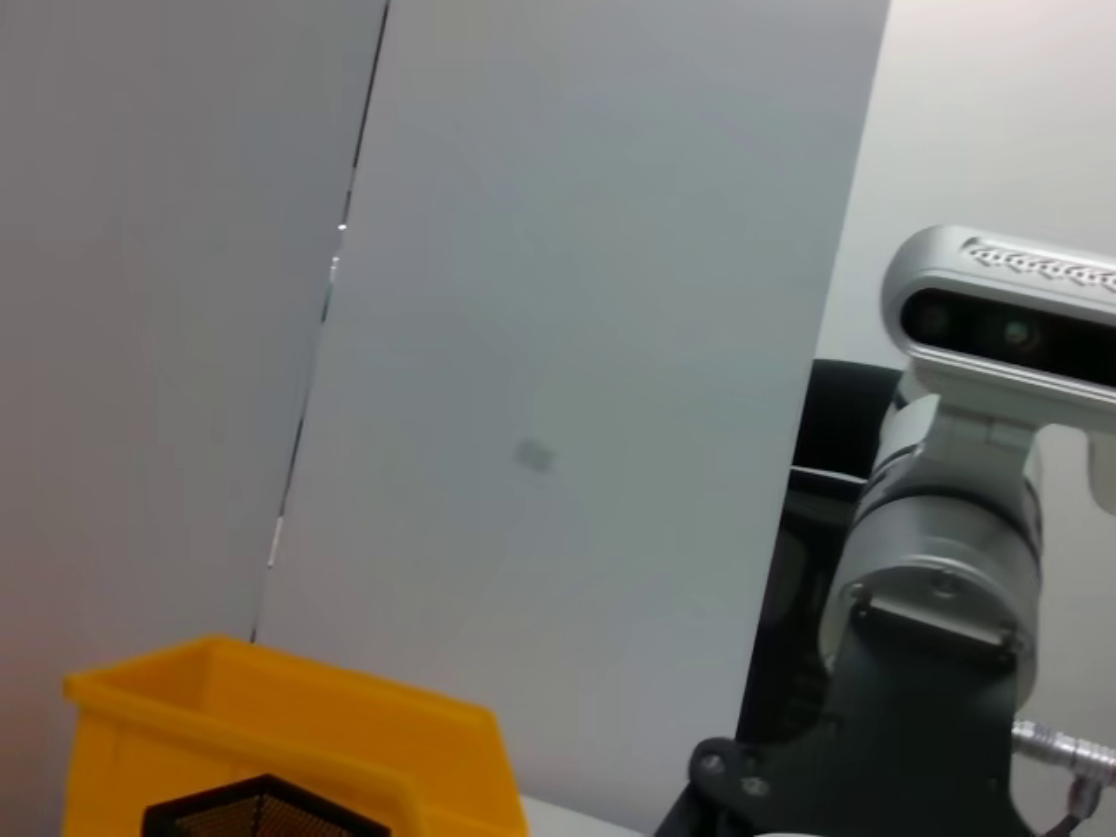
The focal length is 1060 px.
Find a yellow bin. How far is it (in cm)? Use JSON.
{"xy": [288, 741], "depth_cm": 49.2}
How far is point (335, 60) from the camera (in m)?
0.813
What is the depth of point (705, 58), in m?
0.846
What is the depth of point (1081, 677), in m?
2.347
